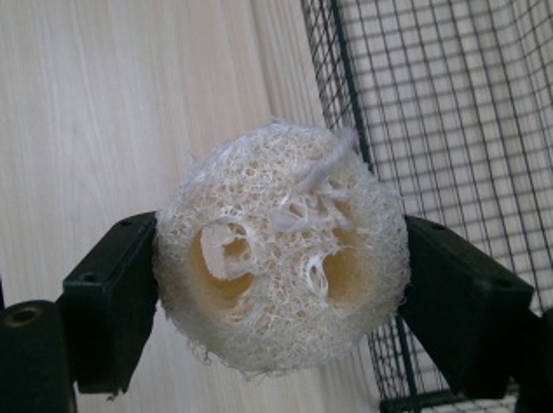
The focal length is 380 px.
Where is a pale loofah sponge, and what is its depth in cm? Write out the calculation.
Position in the image: (281, 260)
Opposite edges: (175, 319), (380, 183)
Apparent size = √((380 - 175)² + (319 - 183)²) = 246 px
True size ≈ 5.6 cm
Depth = focal length × true size / apparent size = 380 × 5.6 / 246 = 8.7 cm
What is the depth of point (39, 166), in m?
0.268
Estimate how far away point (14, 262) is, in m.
0.264
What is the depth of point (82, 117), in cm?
26.9
